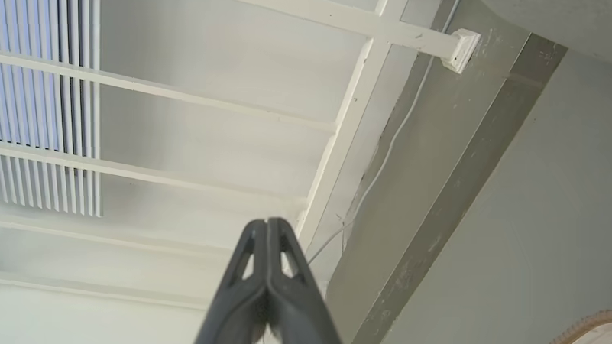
Between pixel (532, 139) and pixel (118, 228), the one that lies farther from the camera is pixel (118, 228).
Looking through the camera, pixel (585, 118) is about 565 mm away.
The z-distance from the camera to pixel (98, 18) is 721 mm.
Pixel (147, 140) is at a depth of 985 mm.
As far as I can tell, pixel (263, 37) is 914 mm from the camera.
The straight-line distance between pixel (532, 139) and pixel (263, 37) is 596 mm.
Looking through the camera, pixel (170, 208) is about 1069 mm away.
Going straight from pixel (98, 18) to pixel (118, 228) covers 577 mm.
